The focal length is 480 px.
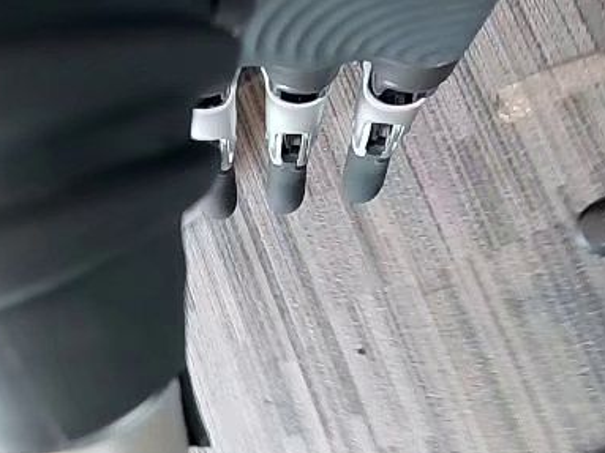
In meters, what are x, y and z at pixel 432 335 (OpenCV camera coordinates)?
(0.163, 0.140, 0.626)

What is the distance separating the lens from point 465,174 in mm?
603

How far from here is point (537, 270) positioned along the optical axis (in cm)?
57.8

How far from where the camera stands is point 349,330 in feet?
2.19

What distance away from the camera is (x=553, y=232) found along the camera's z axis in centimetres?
57.1

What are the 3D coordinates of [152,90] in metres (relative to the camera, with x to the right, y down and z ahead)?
(-0.018, -0.017, 0.058)

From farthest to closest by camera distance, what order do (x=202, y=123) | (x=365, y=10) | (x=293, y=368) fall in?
(x=293, y=368) → (x=202, y=123) → (x=365, y=10)

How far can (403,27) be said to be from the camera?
0.09m

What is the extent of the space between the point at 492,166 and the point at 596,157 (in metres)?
0.10

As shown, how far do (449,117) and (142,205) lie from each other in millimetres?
596

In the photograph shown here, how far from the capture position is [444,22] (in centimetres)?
9.5

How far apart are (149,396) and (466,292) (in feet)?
1.93

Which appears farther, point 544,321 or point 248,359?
point 248,359

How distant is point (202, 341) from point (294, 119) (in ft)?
2.20

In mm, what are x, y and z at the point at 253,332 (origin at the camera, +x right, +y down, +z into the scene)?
(-76, 165, 727)

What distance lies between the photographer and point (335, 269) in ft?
2.21

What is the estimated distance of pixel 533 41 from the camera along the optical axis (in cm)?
57.1

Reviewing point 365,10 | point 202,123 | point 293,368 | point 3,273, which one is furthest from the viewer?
point 293,368

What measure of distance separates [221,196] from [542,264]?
0.51 m

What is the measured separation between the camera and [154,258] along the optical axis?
6.4 centimetres

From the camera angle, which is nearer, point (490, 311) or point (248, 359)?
point (490, 311)

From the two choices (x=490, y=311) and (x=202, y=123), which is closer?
(x=202, y=123)

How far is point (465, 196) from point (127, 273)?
0.59 m
